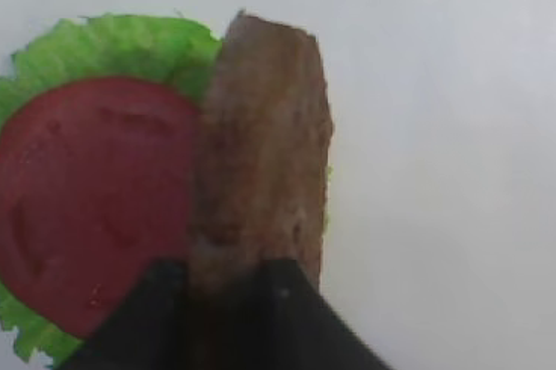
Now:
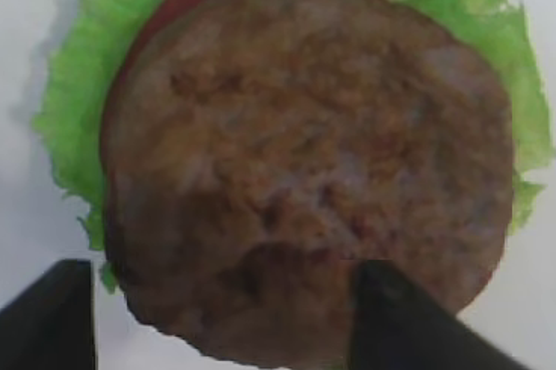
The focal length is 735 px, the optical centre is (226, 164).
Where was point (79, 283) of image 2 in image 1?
on the gripper
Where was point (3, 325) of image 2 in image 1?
on the gripper
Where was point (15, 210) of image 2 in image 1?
out of view
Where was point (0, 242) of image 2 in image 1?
out of view
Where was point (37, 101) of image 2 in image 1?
out of view
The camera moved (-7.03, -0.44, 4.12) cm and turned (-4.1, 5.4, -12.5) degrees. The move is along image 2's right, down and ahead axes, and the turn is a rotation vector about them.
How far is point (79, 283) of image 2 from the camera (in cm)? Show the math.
In image 1: it moves with the camera, so can't triangulate
Depth by eye ~ 10.8 cm
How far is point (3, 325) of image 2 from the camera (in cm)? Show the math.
In image 1: it moves with the camera, so can't triangulate
Depth by eye ~ 9.3 cm
